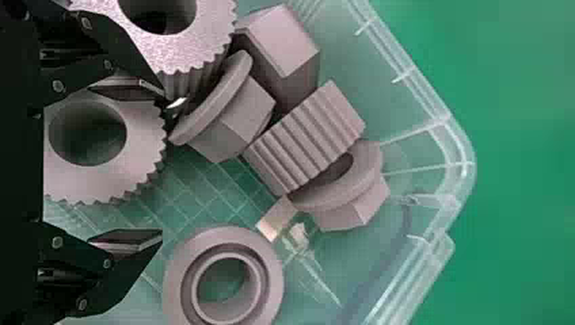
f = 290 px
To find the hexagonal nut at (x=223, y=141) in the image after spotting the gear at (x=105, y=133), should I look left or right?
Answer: Right
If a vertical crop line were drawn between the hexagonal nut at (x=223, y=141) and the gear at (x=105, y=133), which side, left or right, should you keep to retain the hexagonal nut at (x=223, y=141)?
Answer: Right
